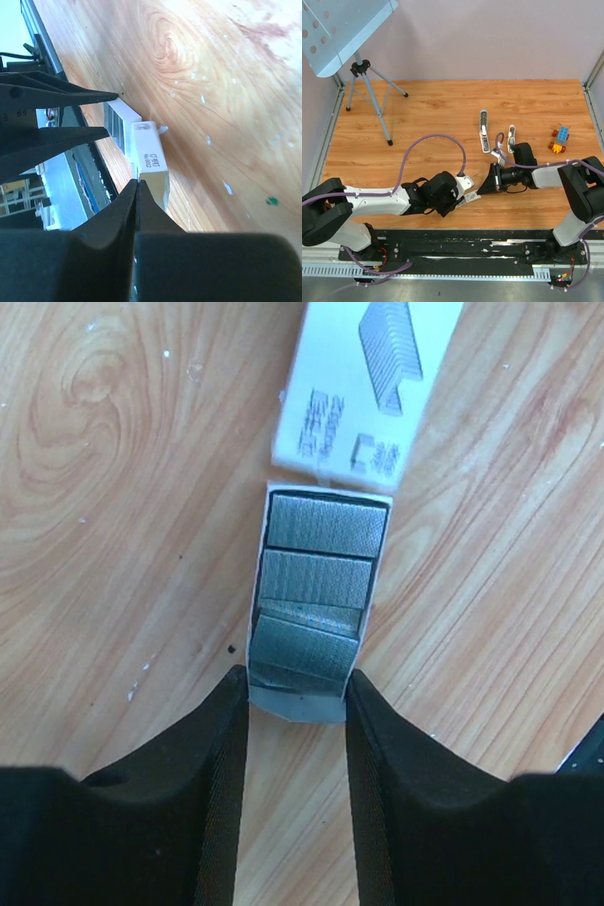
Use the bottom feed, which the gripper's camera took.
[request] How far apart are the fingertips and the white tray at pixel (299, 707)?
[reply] approx 1.2 cm
